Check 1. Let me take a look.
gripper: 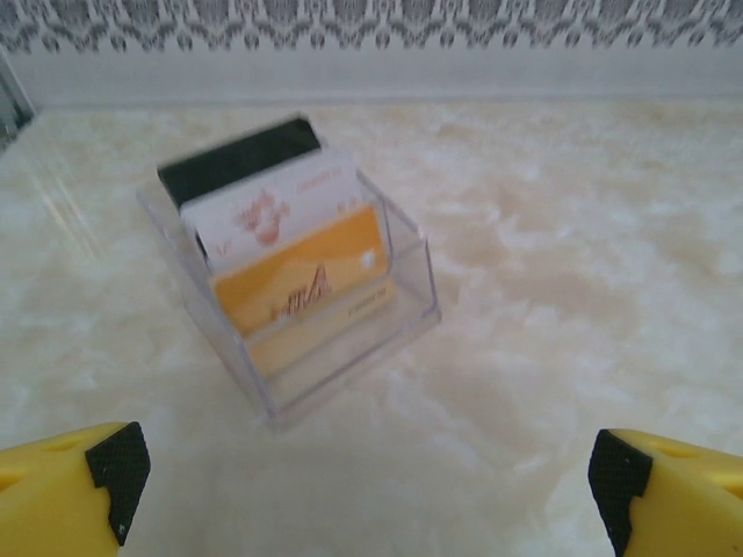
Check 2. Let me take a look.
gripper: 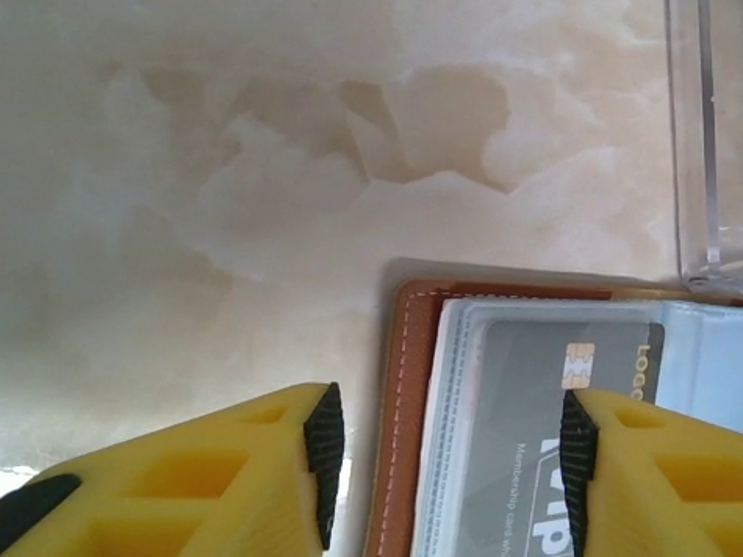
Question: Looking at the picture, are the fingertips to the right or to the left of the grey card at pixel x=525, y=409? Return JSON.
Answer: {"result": "left"}

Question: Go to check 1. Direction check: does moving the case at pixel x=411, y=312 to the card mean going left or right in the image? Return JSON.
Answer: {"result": "left"}

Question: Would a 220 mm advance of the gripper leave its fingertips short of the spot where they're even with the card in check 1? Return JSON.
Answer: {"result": false}

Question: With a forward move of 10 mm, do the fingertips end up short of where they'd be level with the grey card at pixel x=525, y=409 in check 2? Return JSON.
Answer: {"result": true}

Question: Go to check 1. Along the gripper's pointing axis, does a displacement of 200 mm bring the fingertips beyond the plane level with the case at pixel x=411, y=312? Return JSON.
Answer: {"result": true}

